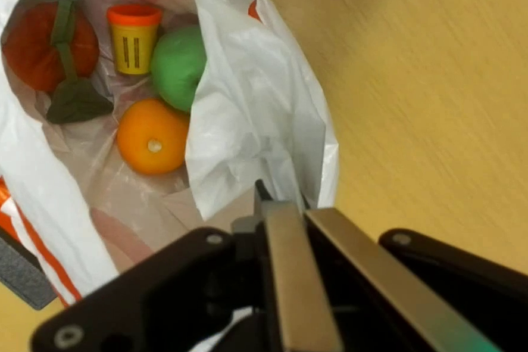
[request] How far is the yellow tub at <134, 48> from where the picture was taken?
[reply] About 0.381m
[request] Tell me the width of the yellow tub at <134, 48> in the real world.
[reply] About 0.038m
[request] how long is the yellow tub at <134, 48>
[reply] About 0.063m
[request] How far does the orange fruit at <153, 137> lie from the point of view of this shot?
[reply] About 0.404m
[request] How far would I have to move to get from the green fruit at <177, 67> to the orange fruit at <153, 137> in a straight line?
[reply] About 0.074m
